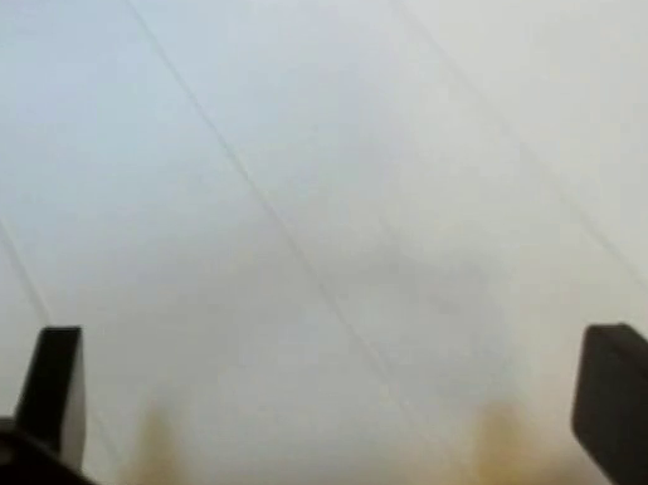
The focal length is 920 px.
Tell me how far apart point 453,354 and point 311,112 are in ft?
0.321

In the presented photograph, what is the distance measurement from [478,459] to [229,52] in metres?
0.165

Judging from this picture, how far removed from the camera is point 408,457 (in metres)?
0.268

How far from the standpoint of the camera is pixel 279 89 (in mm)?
329

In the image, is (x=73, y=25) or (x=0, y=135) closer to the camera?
(x=0, y=135)

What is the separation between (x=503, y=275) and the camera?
30.1cm

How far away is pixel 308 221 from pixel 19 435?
7.68 inches

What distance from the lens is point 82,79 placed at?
1.055 feet

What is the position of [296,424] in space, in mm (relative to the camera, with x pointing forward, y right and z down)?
(268, -9, 52)

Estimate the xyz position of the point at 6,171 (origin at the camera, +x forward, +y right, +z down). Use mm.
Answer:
(298, -106, -24)

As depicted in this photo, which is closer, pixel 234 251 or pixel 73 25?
pixel 234 251

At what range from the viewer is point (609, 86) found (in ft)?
1.130

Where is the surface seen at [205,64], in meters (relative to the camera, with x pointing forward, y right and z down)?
(0.332, -0.043, -0.065)

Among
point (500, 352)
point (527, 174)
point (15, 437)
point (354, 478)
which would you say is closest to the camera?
point (15, 437)

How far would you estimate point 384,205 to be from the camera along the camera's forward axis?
0.309 metres

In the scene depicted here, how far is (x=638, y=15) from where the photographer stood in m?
0.363

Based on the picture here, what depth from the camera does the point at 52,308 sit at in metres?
0.274

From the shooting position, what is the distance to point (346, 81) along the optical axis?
33.4cm

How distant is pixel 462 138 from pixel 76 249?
0.446 feet

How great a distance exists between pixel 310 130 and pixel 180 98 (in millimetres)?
47

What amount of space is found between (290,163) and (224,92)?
1.49 inches

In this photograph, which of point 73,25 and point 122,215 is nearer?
point 122,215

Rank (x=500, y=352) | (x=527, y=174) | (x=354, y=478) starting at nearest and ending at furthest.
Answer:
1. (x=354, y=478)
2. (x=500, y=352)
3. (x=527, y=174)
